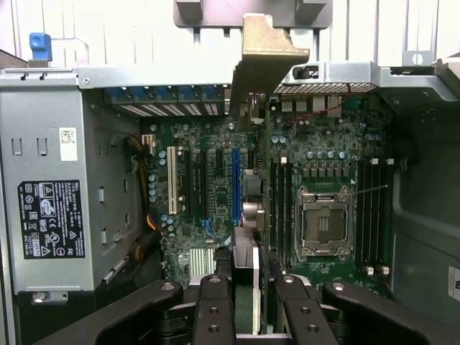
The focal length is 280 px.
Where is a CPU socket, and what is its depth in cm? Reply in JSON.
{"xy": [325, 213], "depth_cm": 37.2}
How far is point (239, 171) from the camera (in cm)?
36.5
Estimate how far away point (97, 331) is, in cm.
7.5
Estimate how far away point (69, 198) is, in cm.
22.5
